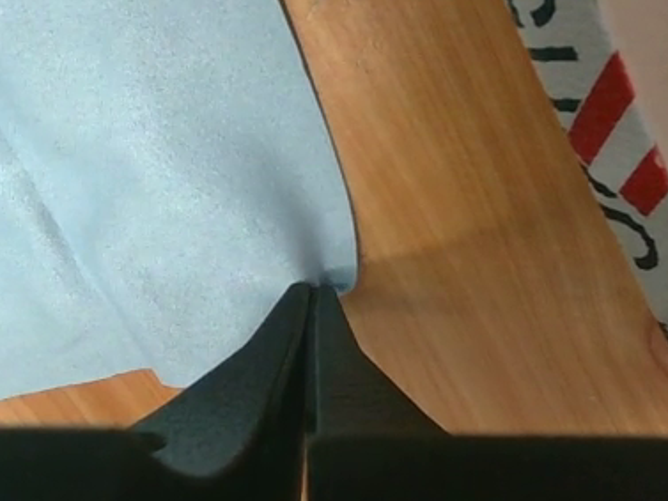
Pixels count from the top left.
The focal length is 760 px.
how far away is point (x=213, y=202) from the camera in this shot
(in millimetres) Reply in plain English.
Close to 147mm.
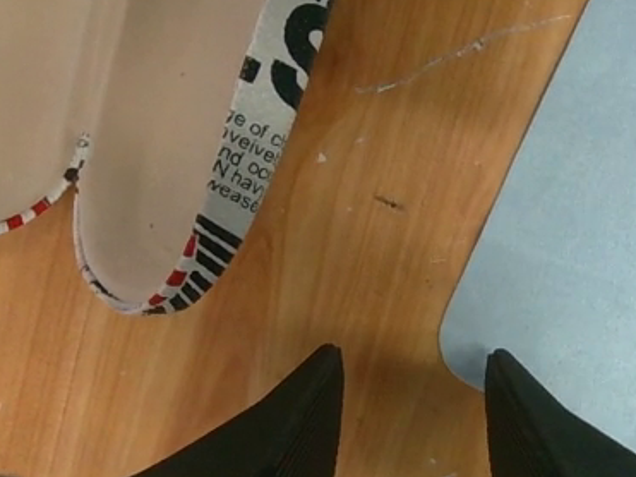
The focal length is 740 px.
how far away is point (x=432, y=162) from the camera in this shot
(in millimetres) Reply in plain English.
Close to 153mm.
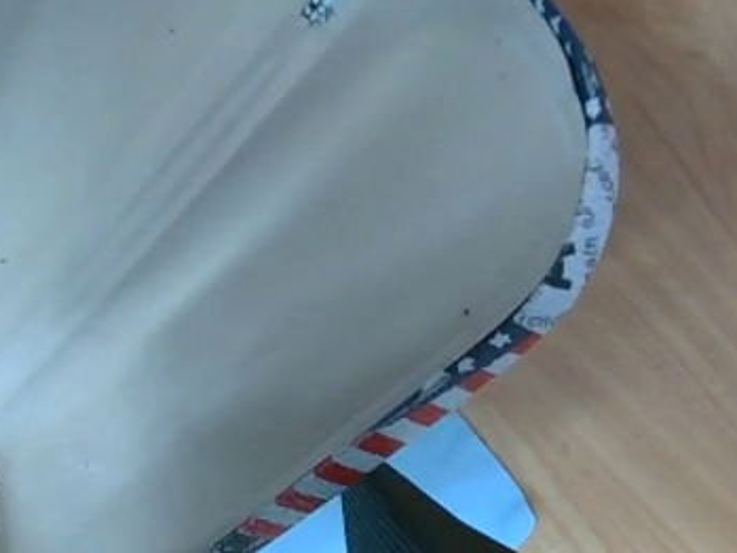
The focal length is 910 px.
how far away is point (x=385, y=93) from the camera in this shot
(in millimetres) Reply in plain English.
Close to 128mm.
